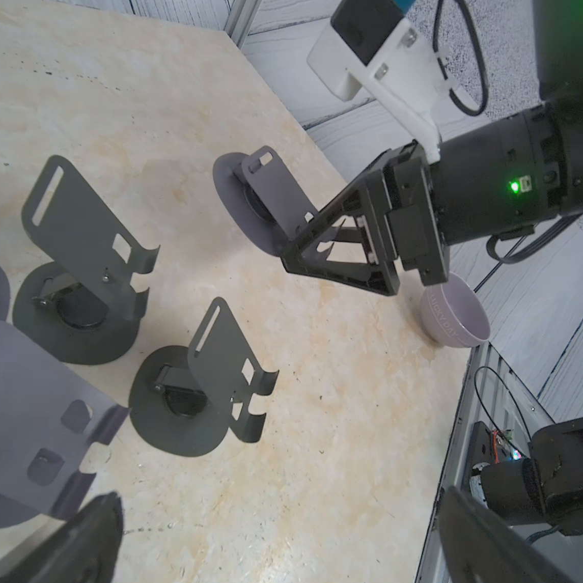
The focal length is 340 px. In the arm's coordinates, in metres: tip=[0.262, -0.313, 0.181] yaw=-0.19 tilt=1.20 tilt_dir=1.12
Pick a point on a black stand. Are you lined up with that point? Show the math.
Black stand: at (167, 404)
Spot straight below the gripper: (123, 549)
Error right in the picture ≈ 0.011 m
Error up in the picture ≈ 0.088 m
Picture right, in the arm's axes = (cos(yaw), sin(yaw)) = (cos(-0.19), sin(-0.19)) = (0.982, -0.189)
Picture up, in the arm's axes = (-sin(yaw), cos(yaw)) = (0.189, 0.982)
Move = error right × picture right + error up × picture up = 0.011 × (0.982, -0.189) + 0.088 × (0.189, 0.982) = (0.027, 0.084) m
Target = tip + move = (0.262, -0.313) + (0.027, 0.084) = (0.289, -0.229) m
Distance to move = √(0.027² + 0.084²) = 0.088 m
Lined up (within 0.02 m)? 0.088 ≥ 0.02, so no
